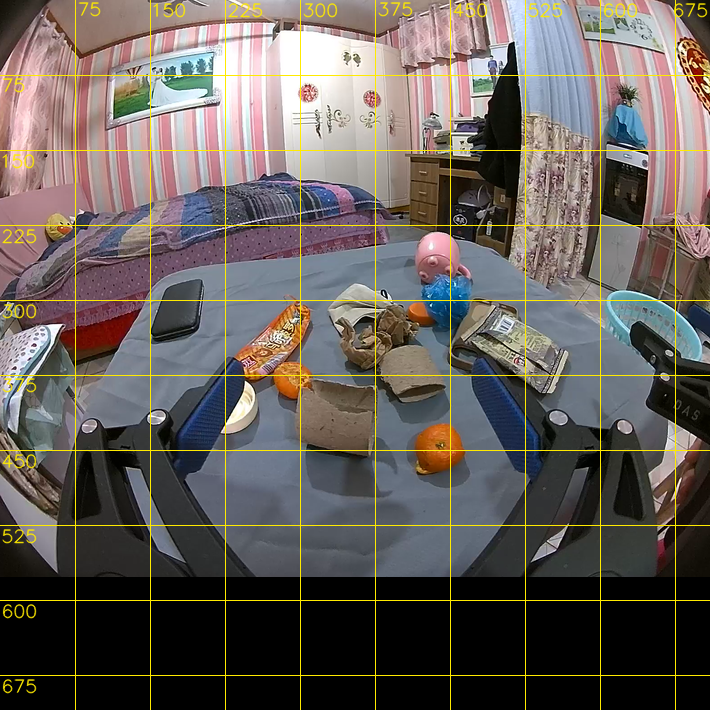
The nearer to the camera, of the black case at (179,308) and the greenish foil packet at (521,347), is the greenish foil packet.
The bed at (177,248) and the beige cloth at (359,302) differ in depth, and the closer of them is the beige cloth.
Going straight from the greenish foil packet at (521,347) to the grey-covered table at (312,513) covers 27 cm.
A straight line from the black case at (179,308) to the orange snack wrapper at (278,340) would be 19 cm long.
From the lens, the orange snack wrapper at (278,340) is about 32 cm away.
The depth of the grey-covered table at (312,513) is 15 cm.
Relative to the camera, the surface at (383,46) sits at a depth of 230 cm.
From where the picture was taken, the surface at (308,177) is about 256 cm away.
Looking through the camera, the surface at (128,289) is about 90 cm away.
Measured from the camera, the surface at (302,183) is 167 cm away.
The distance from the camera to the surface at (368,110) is 259 cm.
